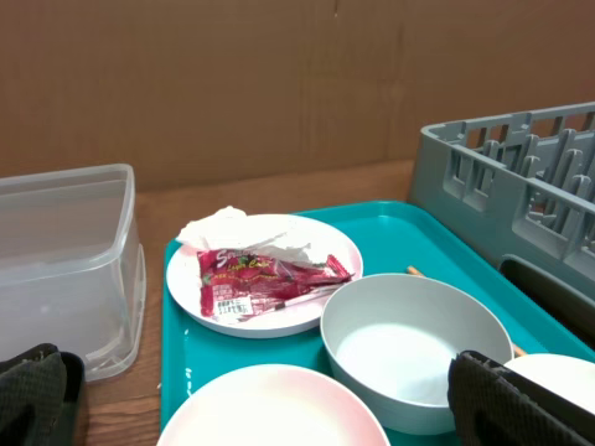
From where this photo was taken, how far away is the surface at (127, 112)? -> 53.8 centimetres.
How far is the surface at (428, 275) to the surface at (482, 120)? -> 22.8 centimetres.
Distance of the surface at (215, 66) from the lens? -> 53.8 centimetres.
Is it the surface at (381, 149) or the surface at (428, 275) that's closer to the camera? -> The surface at (428, 275).
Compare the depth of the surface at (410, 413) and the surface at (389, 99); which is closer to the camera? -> The surface at (410, 413).
